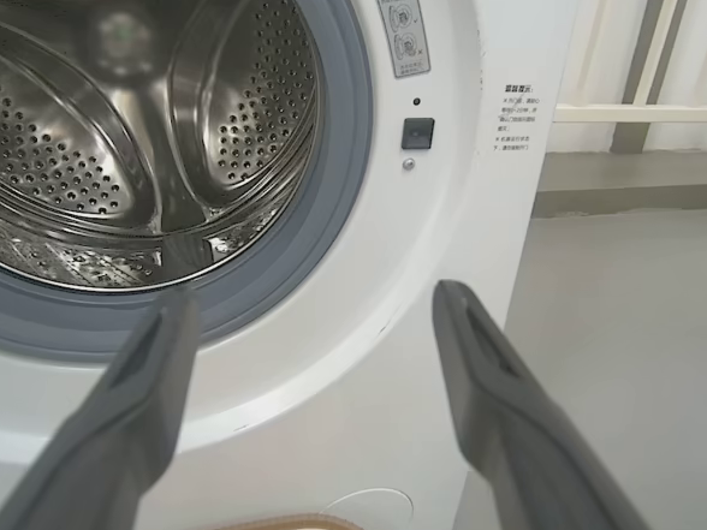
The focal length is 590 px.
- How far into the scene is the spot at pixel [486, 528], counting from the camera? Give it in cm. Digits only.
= 69.4
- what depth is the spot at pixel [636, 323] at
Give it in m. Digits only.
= 1.103
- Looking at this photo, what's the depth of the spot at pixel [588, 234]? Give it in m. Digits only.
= 1.430
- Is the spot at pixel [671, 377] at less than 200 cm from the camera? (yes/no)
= Yes.
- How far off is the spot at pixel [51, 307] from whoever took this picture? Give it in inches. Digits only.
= 16.8
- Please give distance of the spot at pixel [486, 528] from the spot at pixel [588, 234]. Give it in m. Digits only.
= 0.926
